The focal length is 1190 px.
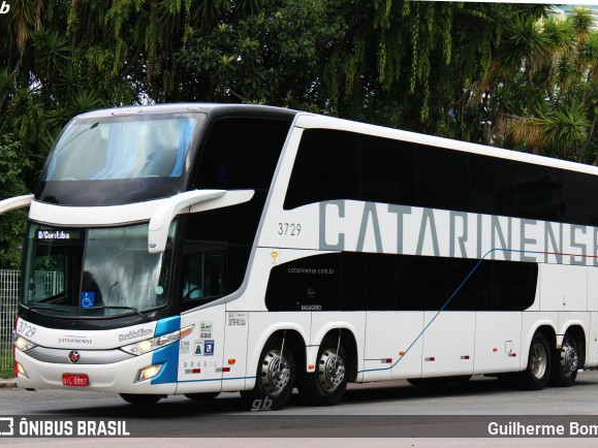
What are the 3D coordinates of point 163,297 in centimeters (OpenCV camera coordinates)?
(-170, 93, 1499)

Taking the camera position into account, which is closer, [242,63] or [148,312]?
[148,312]

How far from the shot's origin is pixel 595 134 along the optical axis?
5145cm

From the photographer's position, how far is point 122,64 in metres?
28.5

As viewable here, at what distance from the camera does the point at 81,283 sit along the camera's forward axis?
1521 centimetres

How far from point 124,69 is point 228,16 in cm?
288

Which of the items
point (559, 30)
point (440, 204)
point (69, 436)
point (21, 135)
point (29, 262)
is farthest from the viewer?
point (559, 30)

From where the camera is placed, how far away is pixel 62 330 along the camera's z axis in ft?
49.4

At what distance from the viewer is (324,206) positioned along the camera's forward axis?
17.5 metres

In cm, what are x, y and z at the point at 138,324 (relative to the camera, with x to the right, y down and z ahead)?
(-199, 125, 1482)

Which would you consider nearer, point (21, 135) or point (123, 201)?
point (123, 201)

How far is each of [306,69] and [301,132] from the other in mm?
12234

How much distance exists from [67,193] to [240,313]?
2.80 meters

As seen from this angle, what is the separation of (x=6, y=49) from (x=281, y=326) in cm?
1510

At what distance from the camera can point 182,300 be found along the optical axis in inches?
599

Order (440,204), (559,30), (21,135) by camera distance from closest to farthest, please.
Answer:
(440,204) → (21,135) → (559,30)

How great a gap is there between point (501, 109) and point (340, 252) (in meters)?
22.8

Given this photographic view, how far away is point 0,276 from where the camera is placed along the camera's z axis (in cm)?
2244

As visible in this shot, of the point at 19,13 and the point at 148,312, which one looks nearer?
the point at 148,312

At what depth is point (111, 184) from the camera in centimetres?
1550

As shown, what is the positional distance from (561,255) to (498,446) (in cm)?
1156

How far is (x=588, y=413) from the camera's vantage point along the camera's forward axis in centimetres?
1702

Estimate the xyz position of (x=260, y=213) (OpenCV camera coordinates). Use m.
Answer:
(-0.53, -0.15, 16.42)
